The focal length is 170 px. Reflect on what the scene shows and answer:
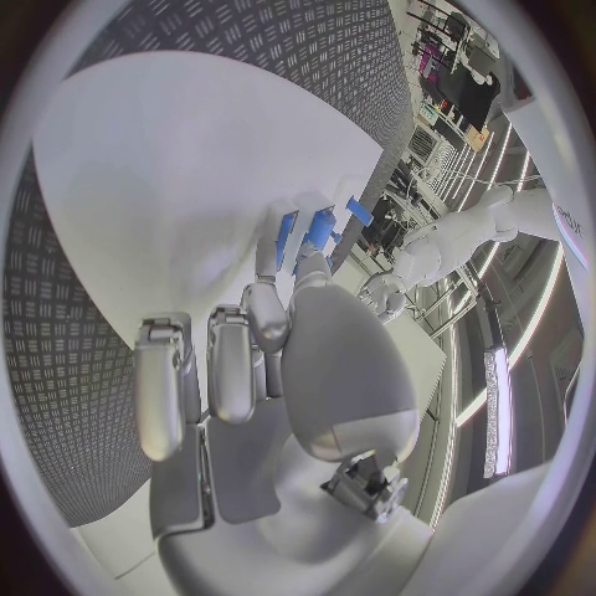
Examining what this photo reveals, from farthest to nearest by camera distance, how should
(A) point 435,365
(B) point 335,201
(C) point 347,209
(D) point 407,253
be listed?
(A) point 435,365
(D) point 407,253
(C) point 347,209
(B) point 335,201

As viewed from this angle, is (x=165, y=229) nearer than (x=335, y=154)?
Yes

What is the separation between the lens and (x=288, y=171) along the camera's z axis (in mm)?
106

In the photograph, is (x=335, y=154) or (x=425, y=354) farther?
(x=425, y=354)

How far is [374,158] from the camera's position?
23.0 cm

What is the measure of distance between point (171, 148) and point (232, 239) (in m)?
0.061

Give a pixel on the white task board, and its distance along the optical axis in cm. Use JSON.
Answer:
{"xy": [162, 186], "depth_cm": 5.0}

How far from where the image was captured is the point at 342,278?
1.203m

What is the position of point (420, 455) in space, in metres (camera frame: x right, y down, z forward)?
(1.444, 1.423, 1.224)

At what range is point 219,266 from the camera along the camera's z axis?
10.7 centimetres

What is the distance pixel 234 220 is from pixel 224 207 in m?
0.012

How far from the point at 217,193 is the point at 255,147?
28 mm

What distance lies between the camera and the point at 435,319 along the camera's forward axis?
1.972 m

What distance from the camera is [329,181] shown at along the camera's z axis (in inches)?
6.32

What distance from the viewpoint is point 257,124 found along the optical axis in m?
0.066

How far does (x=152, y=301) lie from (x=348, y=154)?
0.685 ft

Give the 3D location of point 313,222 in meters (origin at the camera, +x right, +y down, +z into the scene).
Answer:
(0.019, -0.052, 0.140)

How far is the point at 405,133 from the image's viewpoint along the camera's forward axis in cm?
31.5
